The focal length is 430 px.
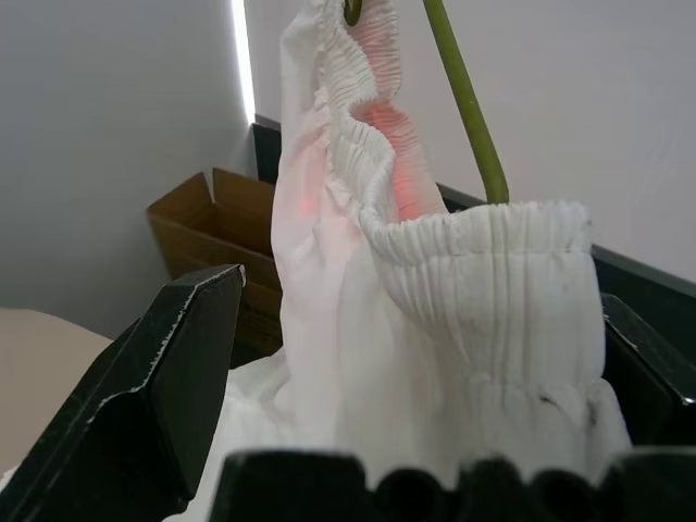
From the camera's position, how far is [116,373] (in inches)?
2.42

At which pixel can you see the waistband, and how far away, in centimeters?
(479, 249), 6.4 centimeters

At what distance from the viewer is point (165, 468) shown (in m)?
0.066

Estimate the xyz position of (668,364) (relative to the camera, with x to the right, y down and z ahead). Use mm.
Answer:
(49, 16, 64)

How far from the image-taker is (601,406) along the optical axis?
0.065 meters

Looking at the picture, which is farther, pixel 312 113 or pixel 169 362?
pixel 312 113

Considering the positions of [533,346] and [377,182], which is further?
[377,182]

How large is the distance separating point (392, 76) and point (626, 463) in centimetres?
14.1

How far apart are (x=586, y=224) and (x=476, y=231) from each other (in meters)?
0.017

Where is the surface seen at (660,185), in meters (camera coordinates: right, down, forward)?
(0.446, -0.102, 0.600)

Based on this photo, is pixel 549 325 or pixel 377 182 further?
pixel 377 182

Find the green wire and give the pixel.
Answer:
(468, 110)

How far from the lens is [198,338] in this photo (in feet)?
0.243

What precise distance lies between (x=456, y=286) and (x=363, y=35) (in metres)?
0.132

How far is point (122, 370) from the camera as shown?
6.2 centimetres

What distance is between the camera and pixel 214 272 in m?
0.093

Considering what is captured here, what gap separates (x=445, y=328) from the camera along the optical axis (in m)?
0.067

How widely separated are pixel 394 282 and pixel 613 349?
0.036 metres

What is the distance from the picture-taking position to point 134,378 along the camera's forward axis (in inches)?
2.38
